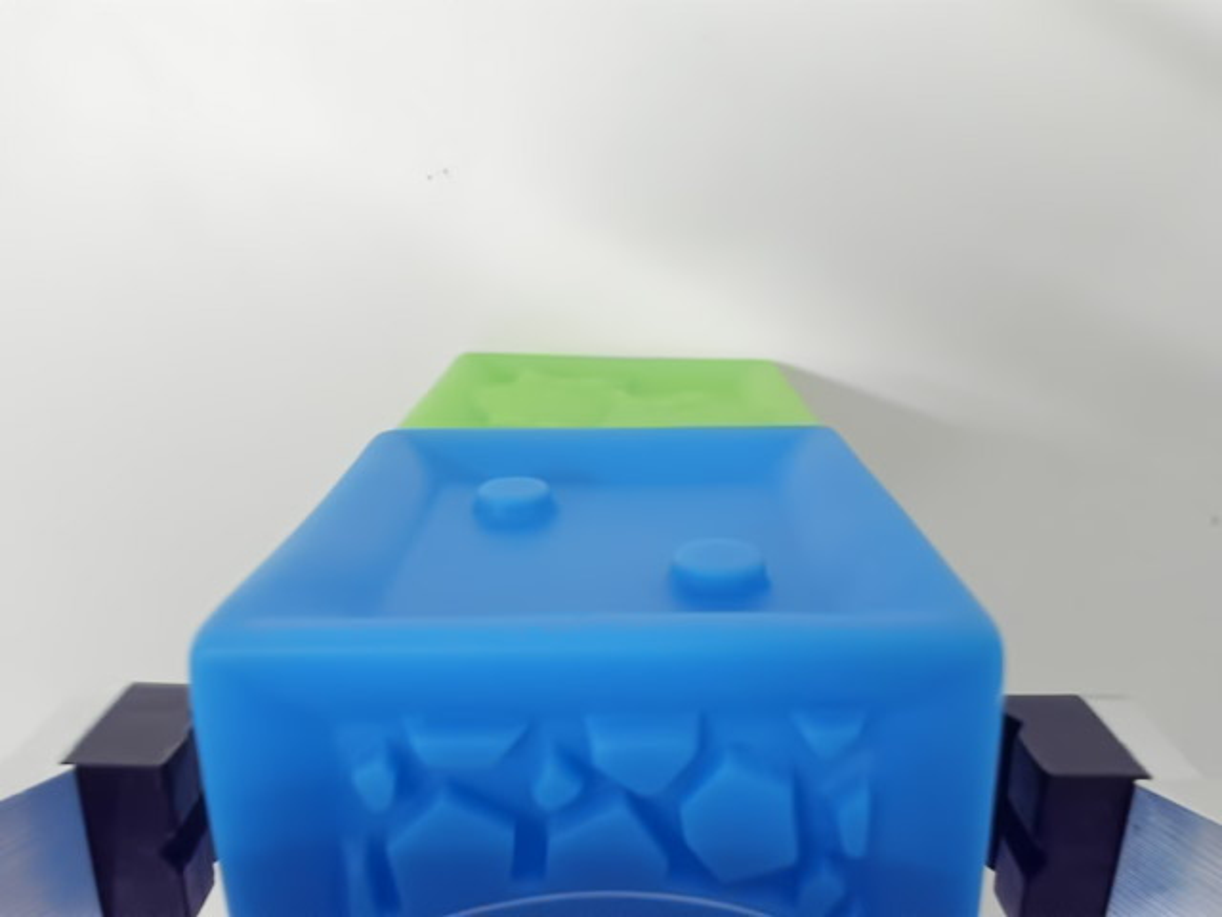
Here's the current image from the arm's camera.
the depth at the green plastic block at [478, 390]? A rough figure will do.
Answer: 135 millimeters
